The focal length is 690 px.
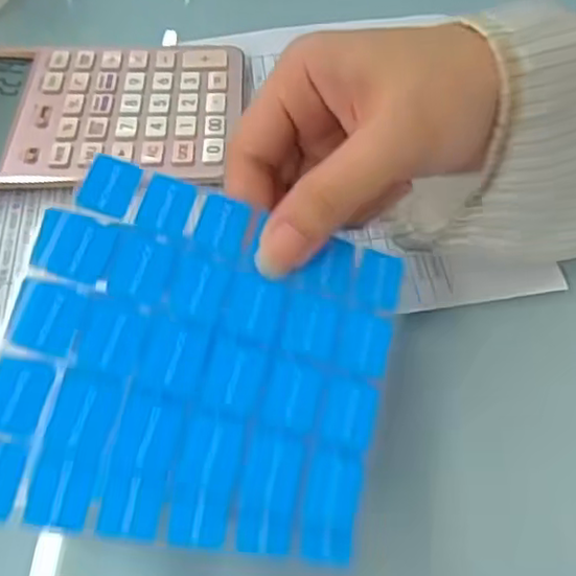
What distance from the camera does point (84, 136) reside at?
35.7 centimetres

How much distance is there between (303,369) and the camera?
0.739 ft

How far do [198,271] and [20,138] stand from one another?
183 millimetres

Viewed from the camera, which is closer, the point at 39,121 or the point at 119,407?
the point at 119,407

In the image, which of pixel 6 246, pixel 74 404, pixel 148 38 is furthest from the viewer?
pixel 148 38

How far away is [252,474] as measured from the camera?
21.3 centimetres

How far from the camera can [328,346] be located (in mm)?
229

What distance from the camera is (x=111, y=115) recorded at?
0.366 meters

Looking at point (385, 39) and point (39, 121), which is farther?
point (39, 121)

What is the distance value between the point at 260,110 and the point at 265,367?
0.086 metres

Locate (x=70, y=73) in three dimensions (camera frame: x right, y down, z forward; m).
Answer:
(-0.123, -0.121, 0.385)

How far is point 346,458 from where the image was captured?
0.720 ft

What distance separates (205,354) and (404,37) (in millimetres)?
124

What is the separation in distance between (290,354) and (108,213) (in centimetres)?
7.4

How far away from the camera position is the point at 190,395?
0.214 metres

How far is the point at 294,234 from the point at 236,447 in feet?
0.219

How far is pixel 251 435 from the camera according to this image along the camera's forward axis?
0.215 metres

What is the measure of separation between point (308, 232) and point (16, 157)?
0.645 feet

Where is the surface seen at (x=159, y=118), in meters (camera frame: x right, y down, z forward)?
(-0.069, -0.090, 0.364)

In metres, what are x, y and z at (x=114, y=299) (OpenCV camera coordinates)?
(-0.053, 0.003, 0.218)

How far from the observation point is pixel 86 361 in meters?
0.211

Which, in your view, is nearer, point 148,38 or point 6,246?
point 6,246

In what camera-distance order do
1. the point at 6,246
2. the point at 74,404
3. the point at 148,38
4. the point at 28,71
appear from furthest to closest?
1. the point at 148,38
2. the point at 28,71
3. the point at 6,246
4. the point at 74,404
